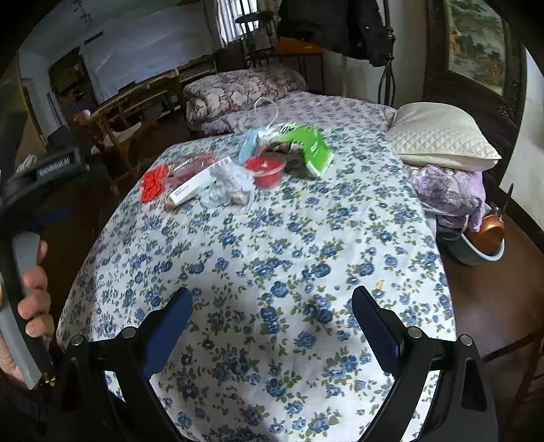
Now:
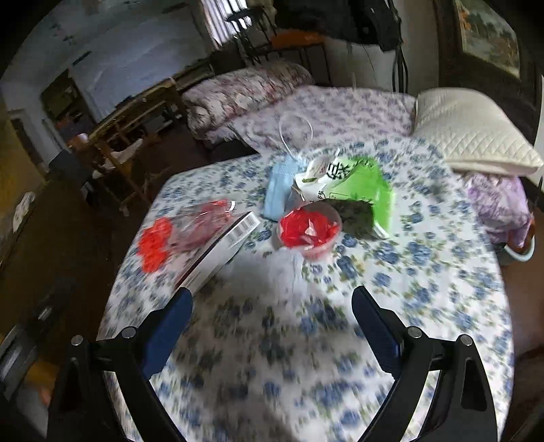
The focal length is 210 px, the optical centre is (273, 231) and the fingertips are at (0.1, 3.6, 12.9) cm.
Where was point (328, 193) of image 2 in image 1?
[275, 139]
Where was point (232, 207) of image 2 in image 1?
[215, 158]
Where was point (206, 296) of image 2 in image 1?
[187, 210]
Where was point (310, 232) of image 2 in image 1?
[263, 165]
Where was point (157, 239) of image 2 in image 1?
[156, 177]
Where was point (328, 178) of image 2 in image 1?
[278, 133]
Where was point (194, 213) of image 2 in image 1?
[188, 159]
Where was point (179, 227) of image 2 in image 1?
[174, 168]
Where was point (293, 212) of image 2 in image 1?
[255, 157]
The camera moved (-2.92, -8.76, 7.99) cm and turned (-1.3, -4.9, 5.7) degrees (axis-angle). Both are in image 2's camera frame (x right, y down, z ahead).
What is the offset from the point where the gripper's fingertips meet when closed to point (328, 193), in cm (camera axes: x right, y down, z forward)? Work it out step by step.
Match in image 1: (275, 139)
Lens distortion: too large to triangulate
Depth ~ 14.8 cm
Right of the camera ~ 4.0 cm
Down from the camera ~ -2.8 cm
Offset = (right, down, depth) - fingertips = (4.0, -2.8, 14.8) - (0.1, 3.6, 12.9) = (3.9, -6.4, 1.9) cm
If I closed now, would that point be between the fingertips? no
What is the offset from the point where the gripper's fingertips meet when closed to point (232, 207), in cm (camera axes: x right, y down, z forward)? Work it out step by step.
Match in image 1: (215, 158)
Lens distortion: too large to triangulate
Depth ~ 24.0 cm
Right of the camera = (x - centre x) * depth / focal length = (232 - 273) * 24.0 / 210 = -4.7 cm
Down from the camera = (y - centre y) * depth / focal length = (207 - 231) * 24.0 / 210 = -2.7 cm
Offset = (right, down, depth) - fingertips = (-4.7, -2.7, 24.0) - (0.1, 3.6, 12.9) = (-4.8, -6.3, 11.1) cm
If I closed now, would that point be between the fingertips? no
